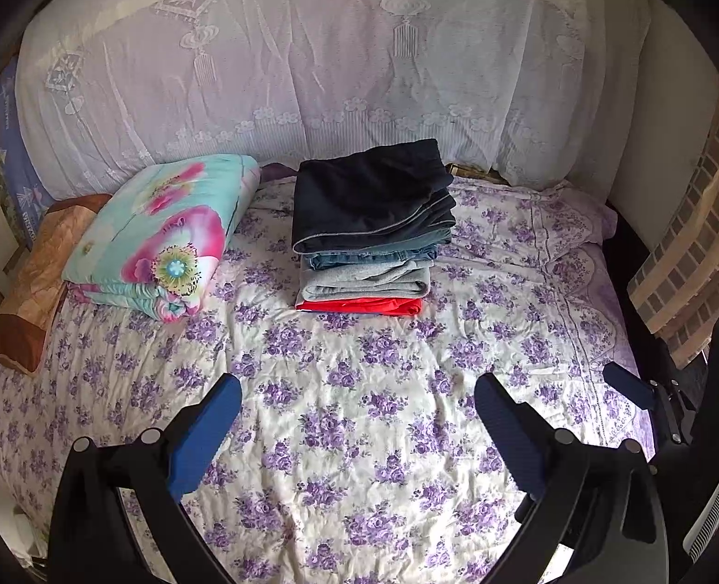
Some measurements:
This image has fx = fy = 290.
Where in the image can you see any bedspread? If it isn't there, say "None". <359, 411>
